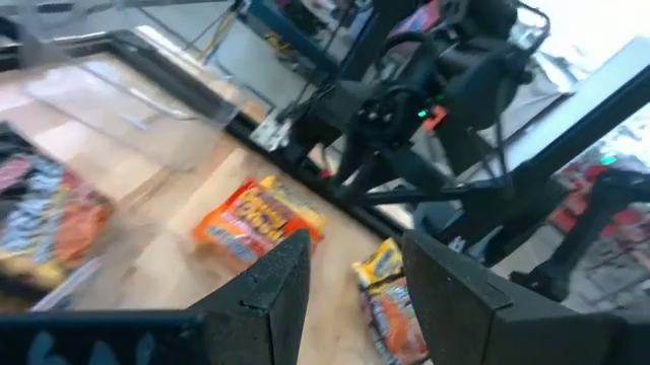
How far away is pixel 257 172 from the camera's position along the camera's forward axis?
58.3 centimetres

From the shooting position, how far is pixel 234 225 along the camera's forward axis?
407 millimetres

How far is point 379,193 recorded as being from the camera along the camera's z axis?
0.642 m

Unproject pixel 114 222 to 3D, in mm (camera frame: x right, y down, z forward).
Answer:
(-234, 40, 358)

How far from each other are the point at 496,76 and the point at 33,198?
0.406 metres

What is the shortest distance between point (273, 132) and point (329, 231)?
237 millimetres

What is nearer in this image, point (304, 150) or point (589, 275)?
point (304, 150)

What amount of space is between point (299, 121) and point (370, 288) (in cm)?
30.7

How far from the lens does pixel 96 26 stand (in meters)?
0.528

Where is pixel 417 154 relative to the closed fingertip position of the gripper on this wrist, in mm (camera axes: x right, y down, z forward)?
(79, -50, 218)

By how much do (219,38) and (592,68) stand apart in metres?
4.356

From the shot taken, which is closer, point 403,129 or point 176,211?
point 403,129

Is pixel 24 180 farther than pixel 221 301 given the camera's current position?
Yes

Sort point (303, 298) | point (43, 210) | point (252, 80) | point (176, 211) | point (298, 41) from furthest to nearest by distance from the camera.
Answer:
point (252, 80) → point (298, 41) → point (176, 211) → point (43, 210) → point (303, 298)

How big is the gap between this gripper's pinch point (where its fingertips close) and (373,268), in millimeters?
458

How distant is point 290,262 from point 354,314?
17.50 inches

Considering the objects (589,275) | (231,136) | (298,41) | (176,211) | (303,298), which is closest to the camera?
(303,298)

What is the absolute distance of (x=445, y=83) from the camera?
32.3 centimetres

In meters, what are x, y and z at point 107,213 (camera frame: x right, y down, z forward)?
(-0.220, 0.027, 0.325)

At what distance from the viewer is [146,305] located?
321 mm

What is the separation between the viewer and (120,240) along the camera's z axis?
34.9cm

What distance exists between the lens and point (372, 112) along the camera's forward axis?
34.1cm

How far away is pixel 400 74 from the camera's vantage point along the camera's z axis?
0.360 meters

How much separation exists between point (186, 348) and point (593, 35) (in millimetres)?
5165

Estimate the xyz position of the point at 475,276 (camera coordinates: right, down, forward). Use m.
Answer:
(0.032, 0.020, 0.071)

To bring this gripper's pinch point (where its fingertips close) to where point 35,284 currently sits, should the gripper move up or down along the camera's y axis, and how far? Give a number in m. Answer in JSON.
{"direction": "down", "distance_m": 0.055}

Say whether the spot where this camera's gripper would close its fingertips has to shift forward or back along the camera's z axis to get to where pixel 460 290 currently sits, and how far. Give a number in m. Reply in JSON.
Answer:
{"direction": "back", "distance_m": 0.041}
